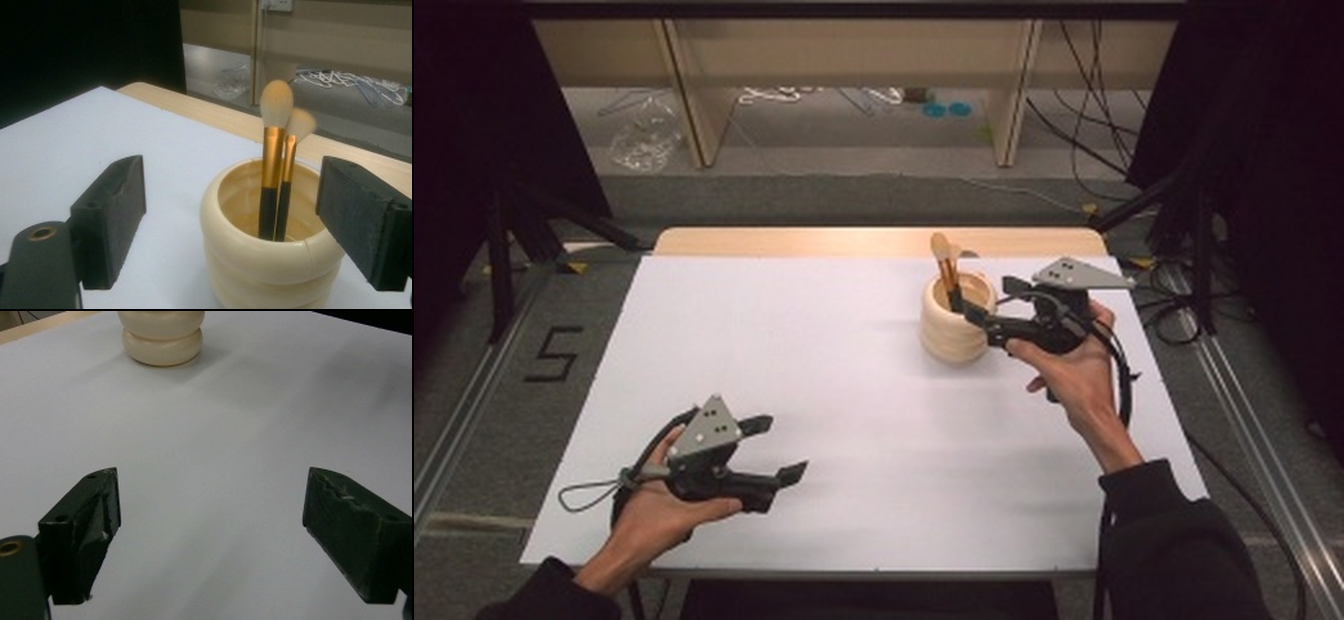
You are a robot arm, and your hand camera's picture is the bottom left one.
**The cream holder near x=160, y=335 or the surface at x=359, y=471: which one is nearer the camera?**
The surface at x=359, y=471.

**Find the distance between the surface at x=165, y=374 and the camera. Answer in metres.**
0.336 metres.

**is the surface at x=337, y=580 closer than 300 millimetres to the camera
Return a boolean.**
True

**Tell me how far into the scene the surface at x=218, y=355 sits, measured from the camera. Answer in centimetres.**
38.0 centimetres.

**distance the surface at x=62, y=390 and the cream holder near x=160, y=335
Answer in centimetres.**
12.5 centimetres.

